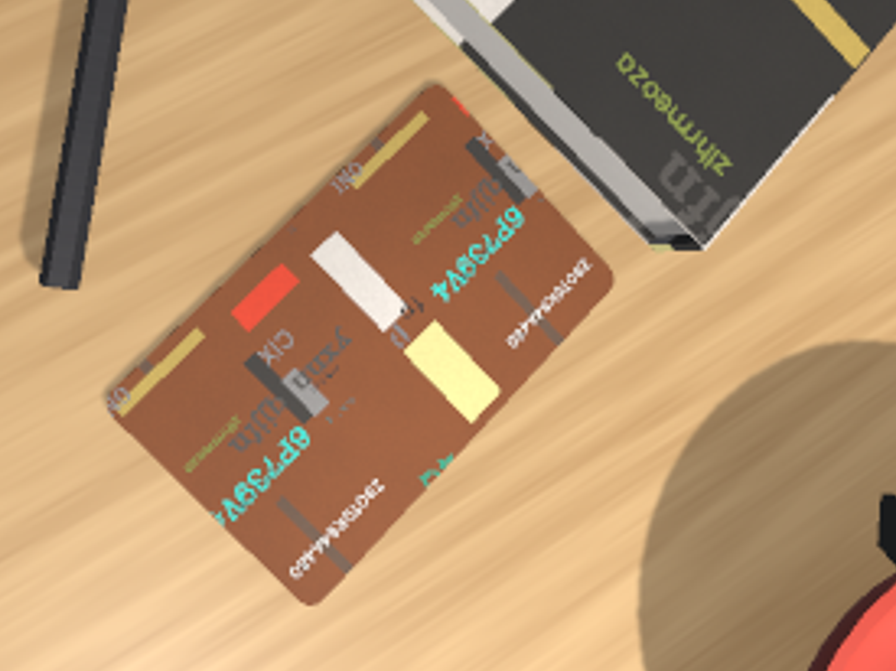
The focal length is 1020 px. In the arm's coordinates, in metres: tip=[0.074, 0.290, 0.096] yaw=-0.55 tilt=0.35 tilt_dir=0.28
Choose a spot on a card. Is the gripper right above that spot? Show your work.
Card: pixel (363, 346)
Spot straight below the gripper: (304, 430)
Error right in the image ≈ 0.011 m
Error up in the image ≈ 0.015 m
Image right, in the arm's axes = (cos(yaw), sin(yaw)) = (cos(-0.55), sin(-0.55)) = (0.853, -0.523)
Image up, in the arm's axes = (-sin(yaw), cos(yaw)) = (0.523, 0.853)
Move = error right × image right + error up × image up = 0.011 × (0.853, -0.523) + 0.015 × (0.523, 0.853) = (0.017, 0.007) m
Goal = tip + move = (0.074, 0.290) + (0.017, 0.007) = (0.091, 0.297) m
Length of the move = √(0.017² + 0.007²) = 0.018 m
Lined up (within 0.02 m)? 0.018 < 0.02, so yes
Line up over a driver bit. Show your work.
Driver bit: pixel (96, 70)
Spot straight below the gripper: (304, 430)
Error right in the image ≈ -0.036 m
Error up in the image ≈ 0.065 m
Image right, in the arm's axes = (cos(yaw), sin(yaw)) = (cos(-0.55), sin(-0.55)) = (0.853, -0.523)
Image up, in the arm's axes = (-sin(yaw), cos(yaw)) = (0.523, 0.853)
Move = error right × image right + error up × image up = -0.036 × (0.853, -0.523) + 0.065 × (0.523, 0.853) = (0.003, 0.074) m
Goal = tip + move = (0.074, 0.290) + (0.003, 0.074) = (0.077, 0.364) m
Length of the move = √(0.003² + 0.074²) = 0.074 m
Lined up before the move (within 0.02 m)? 0.074 ≥ 0.02, so no
